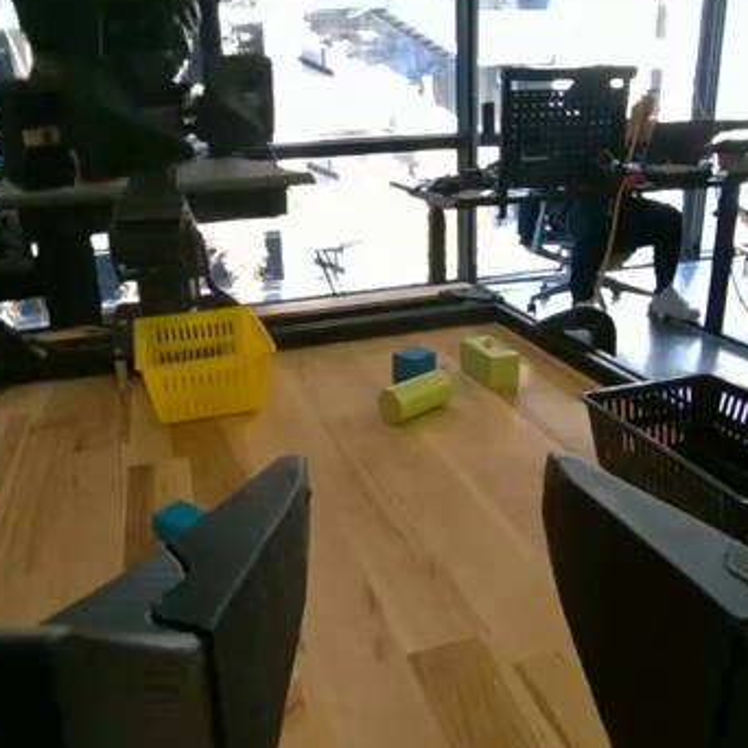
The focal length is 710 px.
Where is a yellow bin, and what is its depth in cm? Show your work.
Location: (206, 375)
Endpoints: (143, 372), (269, 357)
Span in the image = √((269 - 143)² + (372 - 357)²) = 127 px
Physical span ≈ 10.2 cm
Depth = focal length × physical span / span in the image = 710 × 10.2 / 127 = 57.0 cm
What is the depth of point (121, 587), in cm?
6.7
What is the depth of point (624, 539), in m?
0.08
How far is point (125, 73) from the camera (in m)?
0.44
